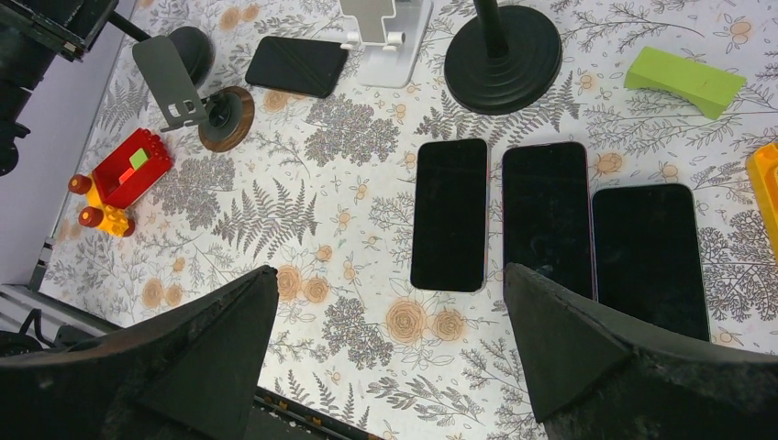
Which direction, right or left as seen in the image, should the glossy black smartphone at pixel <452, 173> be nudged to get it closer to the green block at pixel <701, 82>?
right

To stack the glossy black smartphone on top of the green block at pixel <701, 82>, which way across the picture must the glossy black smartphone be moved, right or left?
right

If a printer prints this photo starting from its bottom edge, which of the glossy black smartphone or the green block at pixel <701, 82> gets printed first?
the glossy black smartphone

